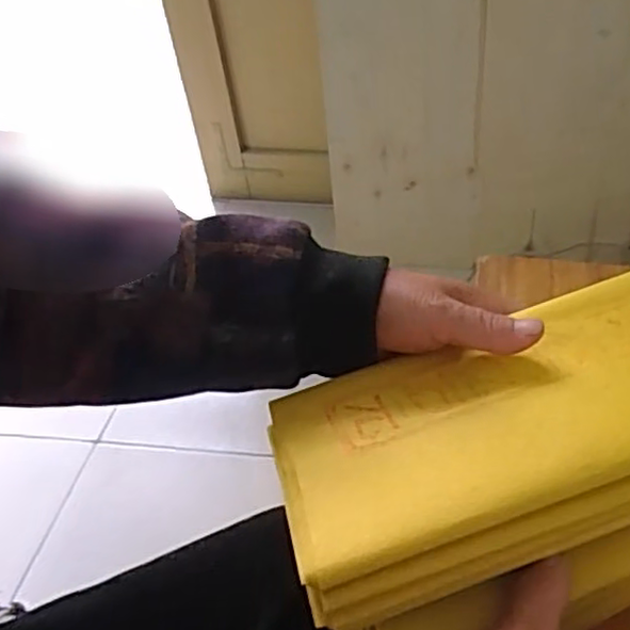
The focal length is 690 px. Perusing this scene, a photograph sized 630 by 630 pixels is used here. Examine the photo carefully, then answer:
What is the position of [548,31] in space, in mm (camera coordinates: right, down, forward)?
(343, -417, 933)

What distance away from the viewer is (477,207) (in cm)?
112.5

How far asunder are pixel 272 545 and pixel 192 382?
0.530ft

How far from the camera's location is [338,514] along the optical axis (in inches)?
11.28

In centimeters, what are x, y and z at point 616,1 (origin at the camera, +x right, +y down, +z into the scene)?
(43.0, -44.7, 88.4)

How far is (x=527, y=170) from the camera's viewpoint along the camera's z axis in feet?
3.525

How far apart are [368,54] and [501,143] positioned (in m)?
0.256

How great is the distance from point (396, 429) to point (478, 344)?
0.058 m

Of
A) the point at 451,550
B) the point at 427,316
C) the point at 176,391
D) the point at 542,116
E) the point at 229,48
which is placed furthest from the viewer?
the point at 229,48

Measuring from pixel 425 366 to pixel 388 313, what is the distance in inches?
1.48

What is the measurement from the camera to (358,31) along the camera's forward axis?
101.8 cm

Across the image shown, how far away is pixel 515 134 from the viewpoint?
41.36 inches

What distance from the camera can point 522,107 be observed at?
3.356ft

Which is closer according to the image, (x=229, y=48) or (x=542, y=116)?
(x=542, y=116)

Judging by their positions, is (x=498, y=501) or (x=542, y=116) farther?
(x=542, y=116)

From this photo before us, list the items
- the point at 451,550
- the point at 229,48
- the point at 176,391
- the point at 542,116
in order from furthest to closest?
the point at 229,48
the point at 542,116
the point at 176,391
the point at 451,550

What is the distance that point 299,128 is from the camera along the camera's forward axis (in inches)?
47.80

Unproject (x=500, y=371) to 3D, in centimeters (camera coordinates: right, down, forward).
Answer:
(9.4, 2.8, 33.8)

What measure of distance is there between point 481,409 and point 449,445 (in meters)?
0.026

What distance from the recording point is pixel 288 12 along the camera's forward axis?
104.5cm

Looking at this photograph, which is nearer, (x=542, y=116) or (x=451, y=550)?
(x=451, y=550)

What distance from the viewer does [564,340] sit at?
1.137ft
